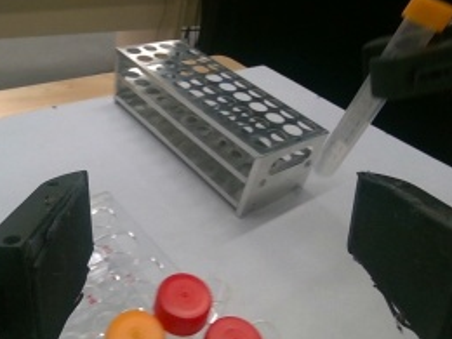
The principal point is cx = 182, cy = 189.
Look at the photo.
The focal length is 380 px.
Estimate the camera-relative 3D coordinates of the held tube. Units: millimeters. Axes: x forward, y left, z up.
(213, -98, 38)
